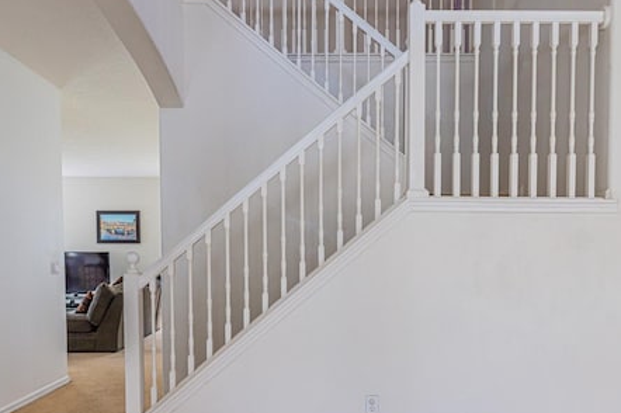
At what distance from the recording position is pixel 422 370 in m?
2.62

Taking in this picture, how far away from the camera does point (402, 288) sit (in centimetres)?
259

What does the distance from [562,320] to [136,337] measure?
2228 mm

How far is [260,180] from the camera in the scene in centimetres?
261

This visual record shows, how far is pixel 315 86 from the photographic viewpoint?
3680 mm

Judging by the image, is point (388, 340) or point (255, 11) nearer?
point (388, 340)

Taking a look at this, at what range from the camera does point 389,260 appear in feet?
8.51

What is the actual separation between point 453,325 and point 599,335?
2.47ft

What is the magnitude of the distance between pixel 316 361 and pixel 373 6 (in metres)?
3.95

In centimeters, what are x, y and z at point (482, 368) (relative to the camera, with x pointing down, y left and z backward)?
(83, -89, -259)

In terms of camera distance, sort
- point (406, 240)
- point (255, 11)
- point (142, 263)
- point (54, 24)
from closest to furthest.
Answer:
point (406, 240) < point (54, 24) < point (255, 11) < point (142, 263)

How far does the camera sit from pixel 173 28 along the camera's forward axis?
3.34m

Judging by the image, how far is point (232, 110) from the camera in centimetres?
368

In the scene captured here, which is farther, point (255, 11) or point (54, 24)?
point (255, 11)

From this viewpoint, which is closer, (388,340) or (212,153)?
(388,340)

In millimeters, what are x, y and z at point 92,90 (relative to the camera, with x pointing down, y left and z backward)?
(-1007, 1874, -4418)

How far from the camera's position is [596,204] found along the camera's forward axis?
248cm

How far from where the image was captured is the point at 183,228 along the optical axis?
3.74 meters

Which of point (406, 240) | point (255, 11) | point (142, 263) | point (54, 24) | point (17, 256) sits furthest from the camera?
point (142, 263)

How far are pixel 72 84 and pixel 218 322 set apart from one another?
7.64ft

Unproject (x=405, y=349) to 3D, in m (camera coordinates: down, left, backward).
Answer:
(0.73, -0.49, -2.62)

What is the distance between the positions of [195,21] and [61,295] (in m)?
2.53

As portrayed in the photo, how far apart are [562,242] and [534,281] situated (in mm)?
249
